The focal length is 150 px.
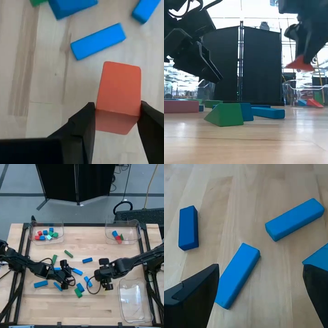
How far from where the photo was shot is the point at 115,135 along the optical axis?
216 mm

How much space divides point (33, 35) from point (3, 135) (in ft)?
0.476

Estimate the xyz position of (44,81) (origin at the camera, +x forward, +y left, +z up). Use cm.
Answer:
(21.7, 5.2, 0.0)

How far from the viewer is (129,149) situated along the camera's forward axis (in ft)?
0.710

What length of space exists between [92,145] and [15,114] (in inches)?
6.35

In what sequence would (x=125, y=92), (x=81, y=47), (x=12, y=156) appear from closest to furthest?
(x=12, y=156) → (x=125, y=92) → (x=81, y=47)

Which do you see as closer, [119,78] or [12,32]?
[119,78]

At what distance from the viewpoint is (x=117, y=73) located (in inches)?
4.05

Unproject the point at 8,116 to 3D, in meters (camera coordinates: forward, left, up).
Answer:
(0.219, 0.100, -0.048)

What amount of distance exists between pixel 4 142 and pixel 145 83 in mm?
211

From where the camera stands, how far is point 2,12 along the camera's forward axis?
0.710 feet

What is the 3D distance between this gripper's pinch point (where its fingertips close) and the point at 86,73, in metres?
0.115

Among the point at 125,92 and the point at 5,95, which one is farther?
the point at 5,95

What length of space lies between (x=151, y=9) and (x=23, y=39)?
0.606ft

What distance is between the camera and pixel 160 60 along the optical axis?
0.698ft

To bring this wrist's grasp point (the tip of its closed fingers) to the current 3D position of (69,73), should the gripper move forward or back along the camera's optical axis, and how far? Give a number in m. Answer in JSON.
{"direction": "forward", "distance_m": 0.110}

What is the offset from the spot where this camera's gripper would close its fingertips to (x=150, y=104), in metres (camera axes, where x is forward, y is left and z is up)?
(0.108, -0.079, -0.015)

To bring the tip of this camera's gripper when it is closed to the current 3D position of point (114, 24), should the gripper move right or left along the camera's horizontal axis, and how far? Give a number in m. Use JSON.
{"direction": "right", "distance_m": 0.019}

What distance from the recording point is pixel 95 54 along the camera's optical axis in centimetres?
21.5

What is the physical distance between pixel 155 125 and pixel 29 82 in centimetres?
18.4

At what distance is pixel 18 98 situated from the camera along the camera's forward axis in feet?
0.715

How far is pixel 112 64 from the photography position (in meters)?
0.107

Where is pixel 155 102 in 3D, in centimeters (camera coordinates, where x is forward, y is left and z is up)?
(21.4, -11.3, -3.1)

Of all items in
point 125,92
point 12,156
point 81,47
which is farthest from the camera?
point 81,47

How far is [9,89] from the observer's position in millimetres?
218

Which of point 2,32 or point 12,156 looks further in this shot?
point 2,32

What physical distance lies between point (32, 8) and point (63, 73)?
0.098 m
